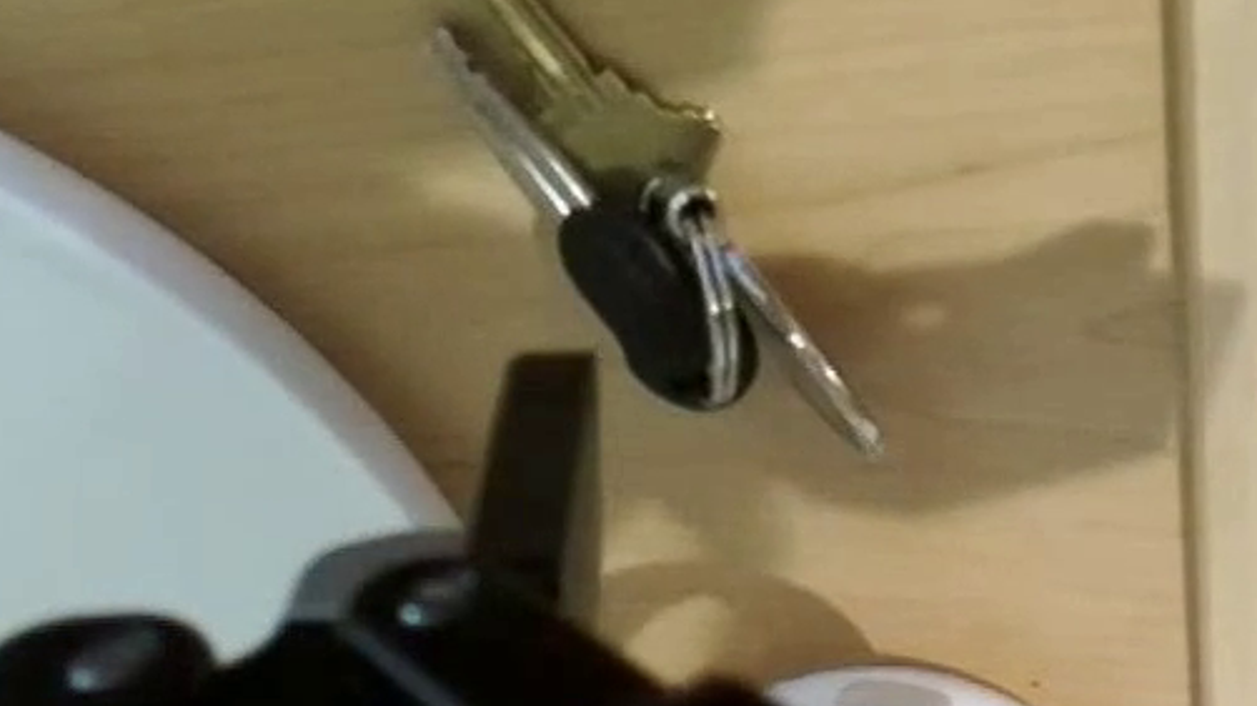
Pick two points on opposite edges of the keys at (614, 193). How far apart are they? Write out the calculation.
Actual size ≈ 2.5 cm
Opposite edges: (552, 230), (718, 133)
Size in pixels = √((718 − 552)² + (230 − 133)²) = 192 px
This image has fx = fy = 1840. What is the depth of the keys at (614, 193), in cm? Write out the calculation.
Distance from the camera = focal length × actual size / size in pixels = 1840 × 2.5 / 192 = 24.0 cm
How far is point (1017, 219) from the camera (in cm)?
23.6
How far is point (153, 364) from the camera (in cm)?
27.2
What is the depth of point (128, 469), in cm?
28.7
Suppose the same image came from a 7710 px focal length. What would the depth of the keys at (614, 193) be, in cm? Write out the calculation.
Distance from the camera = focal length × actual size / size in pixels = 7710 × 2.5 / 192 = 100.4 cm
